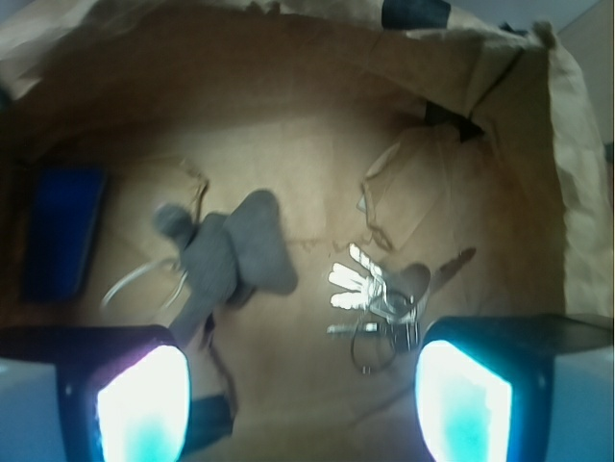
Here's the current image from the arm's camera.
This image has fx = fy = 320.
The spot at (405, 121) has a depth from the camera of 19.5 centimetres.
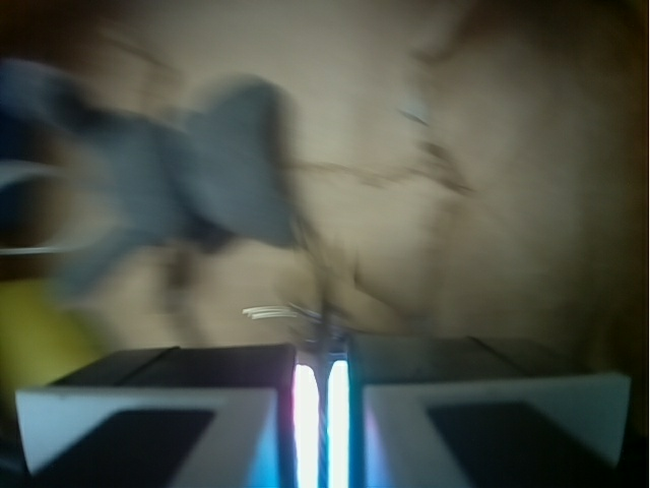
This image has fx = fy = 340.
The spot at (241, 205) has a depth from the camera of 11.0 centimetres.
